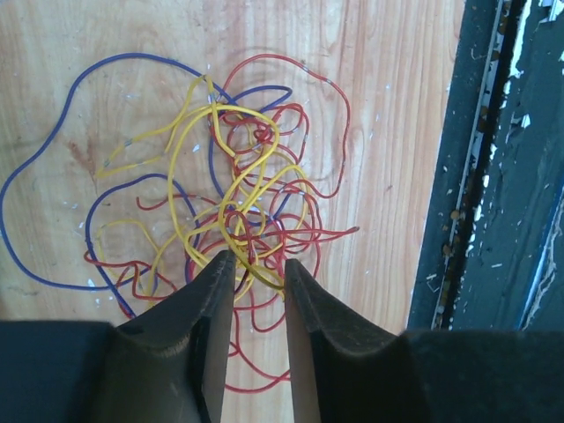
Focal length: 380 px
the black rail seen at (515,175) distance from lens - 10.3 inches
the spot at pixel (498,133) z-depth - 9.7 inches
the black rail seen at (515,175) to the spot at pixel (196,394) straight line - 10.5 inches
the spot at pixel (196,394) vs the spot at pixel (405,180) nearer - the spot at pixel (196,394)
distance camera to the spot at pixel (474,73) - 9.3 inches
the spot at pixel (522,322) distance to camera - 12.4 inches
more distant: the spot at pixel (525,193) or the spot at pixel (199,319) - the spot at pixel (525,193)
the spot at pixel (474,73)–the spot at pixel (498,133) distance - 1.6 inches
